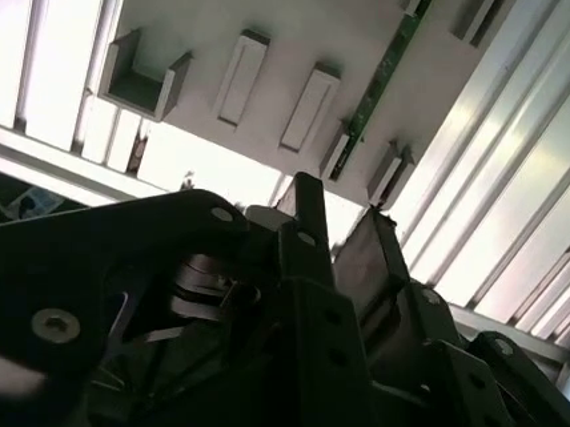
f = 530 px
What's the camera's distance to the spot at pixel 476,88? Roughly is fine. Tell me briefly.
It's 0.34 metres away.
Guess how far the spot at pixel 19,389 is from the lens. Roughly is fine. Tell me briefly.
Maybe 0.06 metres.
Has the spot at pixel 310,95 got more than 0.44 metres of space between it and the camera?
no
Work out which of the spot at pixel 73,361 and the spot at pixel 516,293 is closer to the camera. Tell me briefly.
The spot at pixel 73,361 is nearer.
